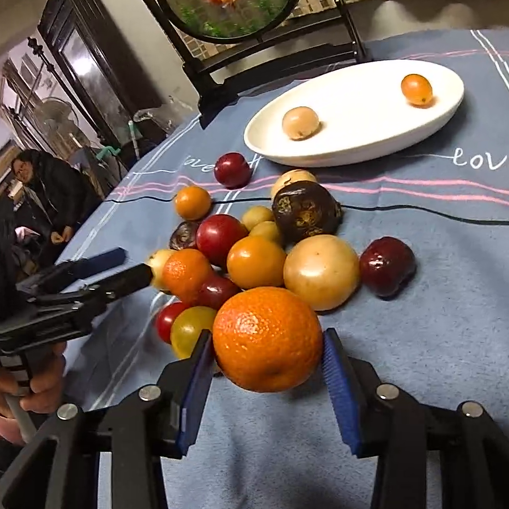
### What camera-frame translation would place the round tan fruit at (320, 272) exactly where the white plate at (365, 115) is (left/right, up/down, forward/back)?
8.0 cm to the right, 17.1 cm up and 13.3 cm forward

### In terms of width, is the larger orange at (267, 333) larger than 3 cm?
Yes

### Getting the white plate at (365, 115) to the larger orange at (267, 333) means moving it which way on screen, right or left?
Left

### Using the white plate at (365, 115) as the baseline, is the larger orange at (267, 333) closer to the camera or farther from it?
Closer

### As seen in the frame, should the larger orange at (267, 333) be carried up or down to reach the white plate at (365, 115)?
Up

